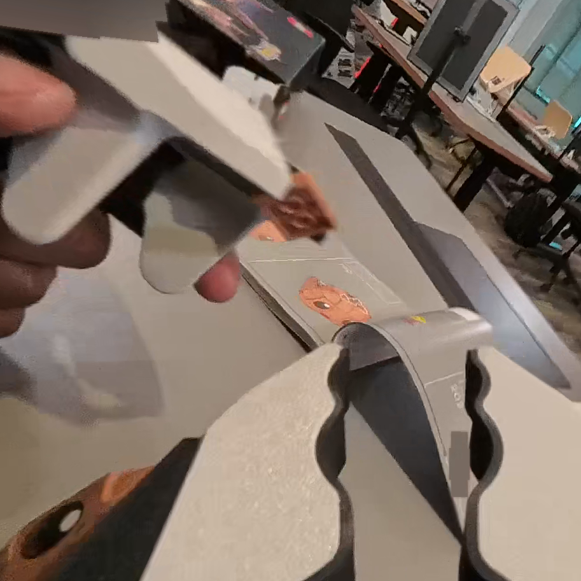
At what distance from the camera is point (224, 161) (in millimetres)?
134

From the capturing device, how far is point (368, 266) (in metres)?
0.46

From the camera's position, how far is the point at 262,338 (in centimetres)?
31.8

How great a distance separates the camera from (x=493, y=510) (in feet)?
0.23

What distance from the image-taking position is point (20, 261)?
0.19m

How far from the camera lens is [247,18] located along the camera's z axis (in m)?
0.56

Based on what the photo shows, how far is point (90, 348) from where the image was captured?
259mm

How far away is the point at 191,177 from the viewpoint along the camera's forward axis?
7.54 inches

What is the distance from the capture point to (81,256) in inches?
7.79
